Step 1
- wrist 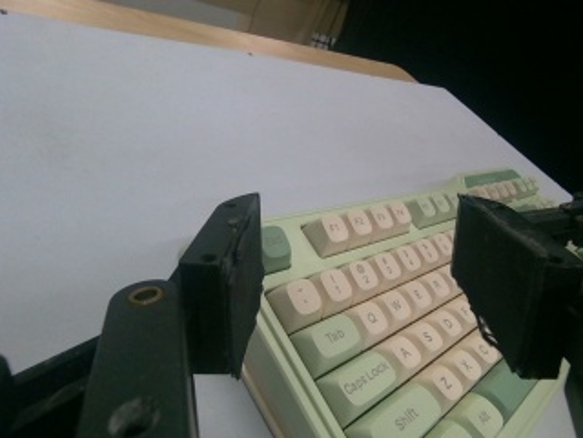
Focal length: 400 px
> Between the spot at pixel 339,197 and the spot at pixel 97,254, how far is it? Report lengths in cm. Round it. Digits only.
16
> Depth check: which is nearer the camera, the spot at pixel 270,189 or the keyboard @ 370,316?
keyboard @ 370,316
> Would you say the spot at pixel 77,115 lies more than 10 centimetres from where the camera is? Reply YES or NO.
YES
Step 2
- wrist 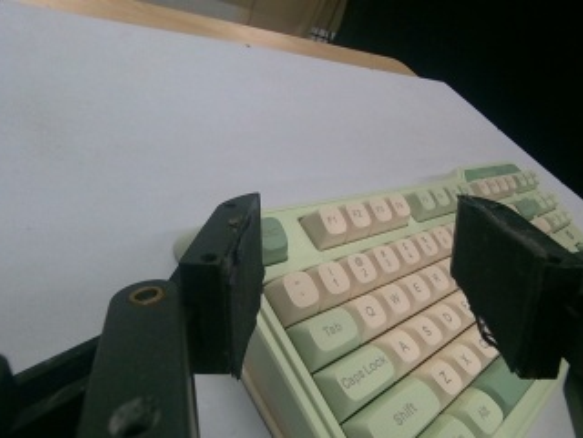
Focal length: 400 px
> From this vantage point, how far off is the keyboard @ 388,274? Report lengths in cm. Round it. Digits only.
18
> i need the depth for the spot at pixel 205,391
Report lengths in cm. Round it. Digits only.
15
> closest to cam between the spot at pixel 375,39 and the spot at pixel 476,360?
spot at pixel 476,360
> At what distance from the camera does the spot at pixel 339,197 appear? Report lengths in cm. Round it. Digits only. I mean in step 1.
28
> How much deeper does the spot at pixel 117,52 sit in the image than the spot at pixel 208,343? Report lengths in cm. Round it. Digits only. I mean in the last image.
21
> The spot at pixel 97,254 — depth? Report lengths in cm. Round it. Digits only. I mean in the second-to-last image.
17
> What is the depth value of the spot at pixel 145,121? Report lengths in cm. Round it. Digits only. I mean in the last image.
24
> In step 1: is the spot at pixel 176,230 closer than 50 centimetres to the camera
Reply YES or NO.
YES
